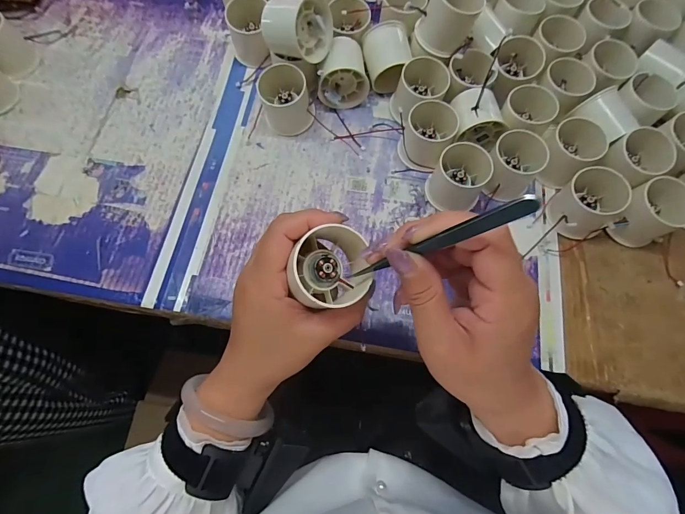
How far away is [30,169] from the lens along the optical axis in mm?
393

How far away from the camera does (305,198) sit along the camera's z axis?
1.255ft

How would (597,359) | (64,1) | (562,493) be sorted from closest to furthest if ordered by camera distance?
(562,493) → (597,359) → (64,1)

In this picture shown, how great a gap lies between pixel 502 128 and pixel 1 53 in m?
0.558

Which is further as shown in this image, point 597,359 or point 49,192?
point 49,192

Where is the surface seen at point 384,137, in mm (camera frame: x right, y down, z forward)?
(48, -137, 410)

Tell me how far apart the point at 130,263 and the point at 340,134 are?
25.9 centimetres

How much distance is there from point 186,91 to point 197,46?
68 millimetres

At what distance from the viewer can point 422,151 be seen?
1.257 feet

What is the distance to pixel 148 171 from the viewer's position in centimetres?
39.2

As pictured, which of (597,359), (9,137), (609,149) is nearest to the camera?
(597,359)

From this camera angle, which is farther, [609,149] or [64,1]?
[64,1]

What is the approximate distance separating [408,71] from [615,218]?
0.851 feet

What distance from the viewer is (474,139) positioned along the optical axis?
38.1 cm

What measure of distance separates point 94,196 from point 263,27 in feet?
0.813

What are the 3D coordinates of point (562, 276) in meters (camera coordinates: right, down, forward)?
(0.218, 0.019, 0.355)

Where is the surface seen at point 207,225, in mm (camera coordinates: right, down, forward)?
(-140, -33, 371)

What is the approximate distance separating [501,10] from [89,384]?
2.969 ft

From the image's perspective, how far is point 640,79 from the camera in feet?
1.255

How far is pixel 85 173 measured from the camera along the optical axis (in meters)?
0.387

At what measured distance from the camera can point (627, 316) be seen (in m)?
0.342

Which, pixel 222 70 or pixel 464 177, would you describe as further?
pixel 222 70

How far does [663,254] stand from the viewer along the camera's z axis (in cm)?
36.3
